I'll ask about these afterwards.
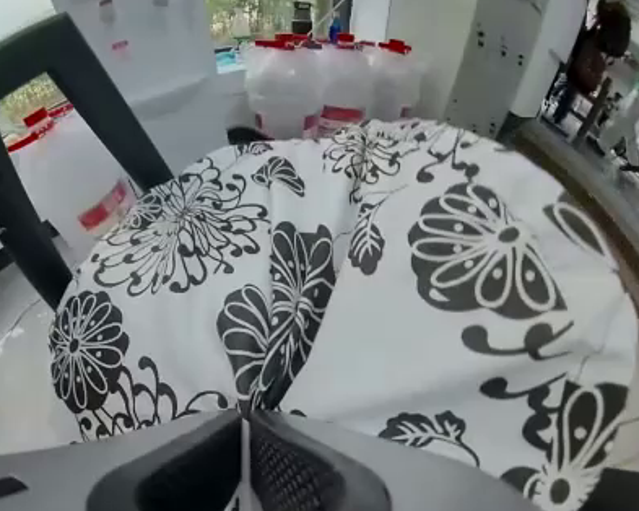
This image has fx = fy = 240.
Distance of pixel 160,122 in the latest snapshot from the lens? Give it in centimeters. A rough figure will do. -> 48
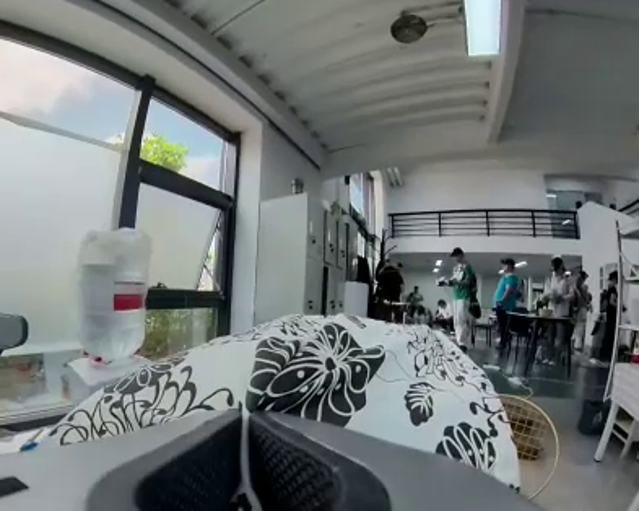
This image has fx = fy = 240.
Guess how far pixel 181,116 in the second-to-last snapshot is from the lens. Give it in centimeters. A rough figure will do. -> 51
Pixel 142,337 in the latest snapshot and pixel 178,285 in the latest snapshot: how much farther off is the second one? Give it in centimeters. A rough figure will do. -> 84
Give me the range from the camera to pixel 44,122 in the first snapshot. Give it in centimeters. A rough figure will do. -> 33
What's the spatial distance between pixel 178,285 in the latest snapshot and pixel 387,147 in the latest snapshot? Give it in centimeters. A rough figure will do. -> 253
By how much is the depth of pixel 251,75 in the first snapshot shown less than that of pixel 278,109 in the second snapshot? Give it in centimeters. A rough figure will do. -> 130
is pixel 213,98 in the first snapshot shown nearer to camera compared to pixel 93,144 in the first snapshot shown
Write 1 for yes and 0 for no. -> 0
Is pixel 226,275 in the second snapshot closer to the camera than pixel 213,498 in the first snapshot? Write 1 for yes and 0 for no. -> 0
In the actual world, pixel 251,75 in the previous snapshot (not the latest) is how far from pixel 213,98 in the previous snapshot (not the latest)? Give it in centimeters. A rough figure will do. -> 31
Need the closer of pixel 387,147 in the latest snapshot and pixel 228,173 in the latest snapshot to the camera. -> pixel 228,173 in the latest snapshot
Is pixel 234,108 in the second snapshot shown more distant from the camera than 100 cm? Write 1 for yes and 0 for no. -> 1
